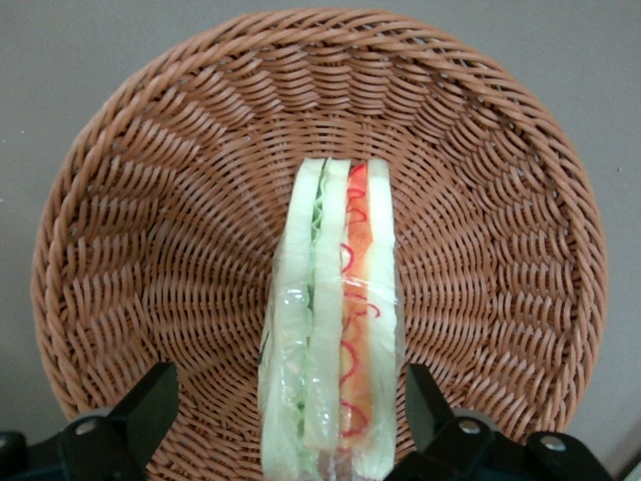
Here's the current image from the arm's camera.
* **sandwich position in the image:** (336, 331)
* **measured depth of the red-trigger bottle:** Not in this picture
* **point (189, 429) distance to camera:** 24.2 cm
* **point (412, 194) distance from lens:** 22.8 cm
